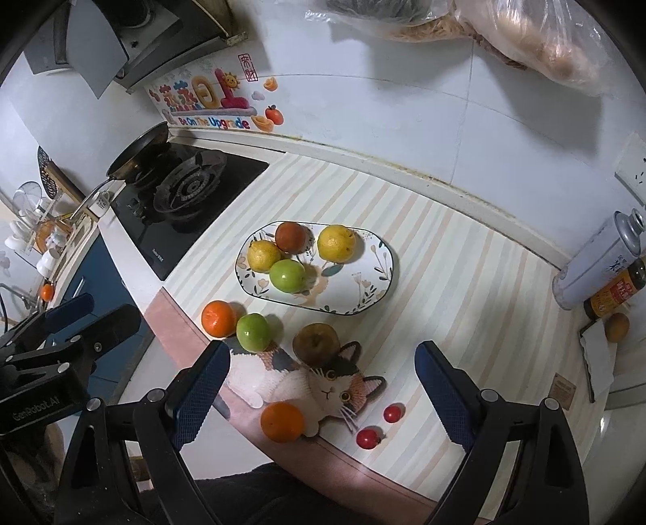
A tight bounding box around the green apple near (288, 272) must grow to also include the black stove near (169, 204). Which side edge has to be pushed outward, the right or left one?
left
If you edit the photo so the black stove near (169, 204) and the brown fruit near (290, 238) trade places, would the brown fruit near (290, 238) then be on the left or right of the black stove near (169, 204)?
left
